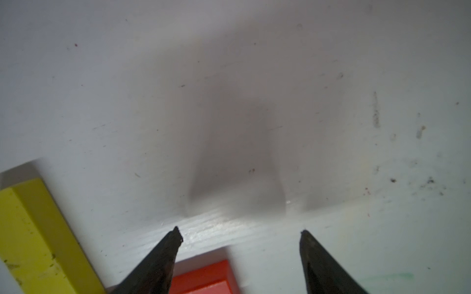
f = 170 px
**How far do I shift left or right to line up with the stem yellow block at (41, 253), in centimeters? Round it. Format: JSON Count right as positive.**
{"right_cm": -11}

